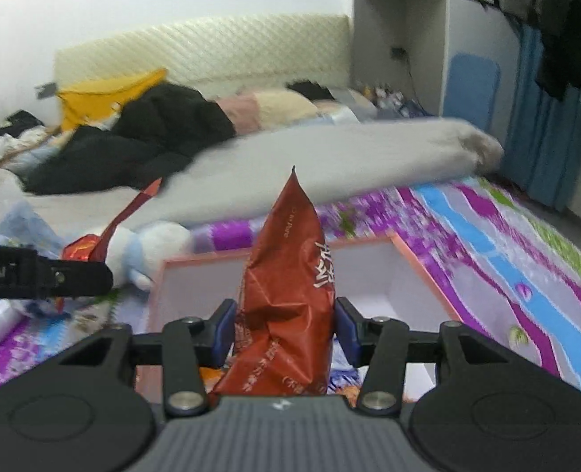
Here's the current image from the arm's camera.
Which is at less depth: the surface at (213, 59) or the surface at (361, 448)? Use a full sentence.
Measured from the camera, the closer of the surface at (213, 59) and the surface at (361, 448) is the surface at (361, 448).

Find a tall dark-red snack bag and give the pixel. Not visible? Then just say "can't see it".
(289, 289)

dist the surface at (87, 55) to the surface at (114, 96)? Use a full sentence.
The vector from the surface at (87, 55) to the surface at (114, 96) has a length of 363 millimetres.

